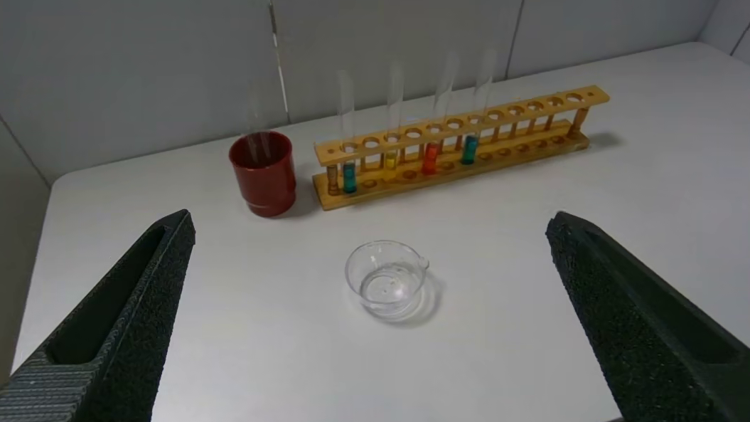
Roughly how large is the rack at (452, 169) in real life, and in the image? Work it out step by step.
Actual span ≈ 39.8 cm
Edge pixels: (313, 179), (585, 117)
Apparent span = √((585 - 313)² + (179 - 117)²) = 279 px
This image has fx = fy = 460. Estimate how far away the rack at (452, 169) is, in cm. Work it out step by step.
Depth = focal length · actual span / apparent span = 460 · 39.8 / 279 = 65.6 cm
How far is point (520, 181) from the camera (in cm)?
63.4
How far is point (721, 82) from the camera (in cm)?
75.3
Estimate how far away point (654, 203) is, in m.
0.59
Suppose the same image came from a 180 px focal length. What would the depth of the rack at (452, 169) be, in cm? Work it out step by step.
Depth = focal length · actual span / apparent span = 180 · 39.8 / 279 = 25.7 cm
